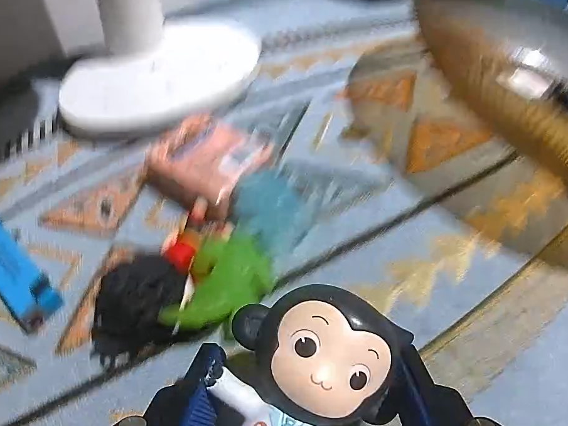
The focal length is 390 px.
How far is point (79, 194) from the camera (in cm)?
19.3
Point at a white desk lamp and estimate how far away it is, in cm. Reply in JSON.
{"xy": [160, 70], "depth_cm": 23.7}
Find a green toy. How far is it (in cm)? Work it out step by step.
Pixel: (231, 271)
Opposite edges: (199, 328), (253, 239)
Size in the image = sqrt((253 - 199)^2 + (328 - 239)^2) = 104 px
True size: about 4.0 cm
Distance = focal length * true size / size in the image = 390 * 4.0 / 104 = 15.0 cm
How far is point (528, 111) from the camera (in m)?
0.152
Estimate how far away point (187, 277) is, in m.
0.146
